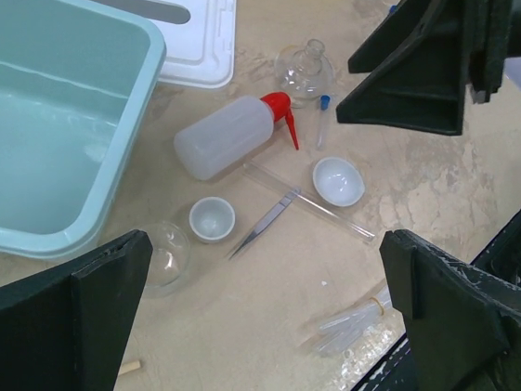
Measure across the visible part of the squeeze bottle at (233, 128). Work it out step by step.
Real span ≈ 5.9 cm
Opposite edges: (226, 105), (243, 156)
Apparent span = √((243 − 226)² + (156 − 105)²) = 54 px
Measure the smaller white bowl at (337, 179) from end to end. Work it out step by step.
Real span ≈ 6.5 cm
Opposite edges: (317, 162), (356, 201)
Apparent span = √((356 − 317)² + (201 − 162)²) = 55 px
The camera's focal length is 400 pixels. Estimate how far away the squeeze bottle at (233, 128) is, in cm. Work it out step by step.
Distance = focal length × real span ÷ apparent span = 400 × 5.9 ÷ 54 = 43.7 cm
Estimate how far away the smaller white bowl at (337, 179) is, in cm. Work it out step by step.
Distance = focal length × real span ÷ apparent span = 400 × 6.5 ÷ 55 = 47.3 cm
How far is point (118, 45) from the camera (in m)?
0.358
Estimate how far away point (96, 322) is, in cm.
10.6
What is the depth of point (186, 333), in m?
0.375
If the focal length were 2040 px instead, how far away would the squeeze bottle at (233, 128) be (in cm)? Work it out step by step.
Distance = focal length × real span ÷ apparent span = 2040 × 5.9 ÷ 54 = 222.9 cm
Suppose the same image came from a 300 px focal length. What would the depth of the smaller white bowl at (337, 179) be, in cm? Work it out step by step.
Distance = focal length × real span ÷ apparent span = 300 × 6.5 ÷ 55 = 35.5 cm
